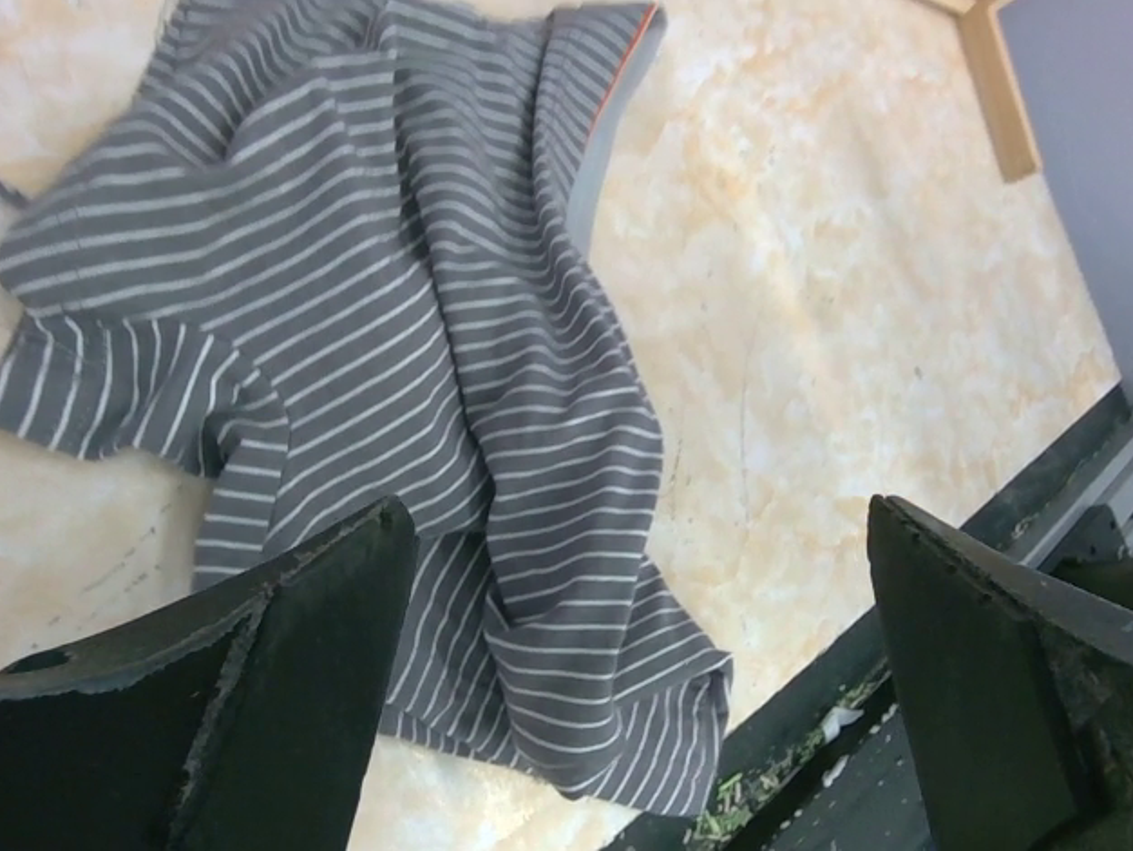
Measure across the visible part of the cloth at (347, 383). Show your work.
True size ≈ 16.1 cm
Endpoints: (7, 355), (651, 408)
Size in pixels = sqrt((651 - 7)^2 + (408 - 355)^2) = 646 px
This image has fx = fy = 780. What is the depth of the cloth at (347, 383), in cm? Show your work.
Depth = focal length * true size / size in pixels = 780 * 16.1 / 646 = 19.4 cm
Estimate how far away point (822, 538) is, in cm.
35.2
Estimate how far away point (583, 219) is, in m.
0.305
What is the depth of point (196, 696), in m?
0.076
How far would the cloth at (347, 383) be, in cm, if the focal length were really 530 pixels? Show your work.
Depth = focal length * true size / size in pixels = 530 * 16.1 / 646 = 13.2 cm
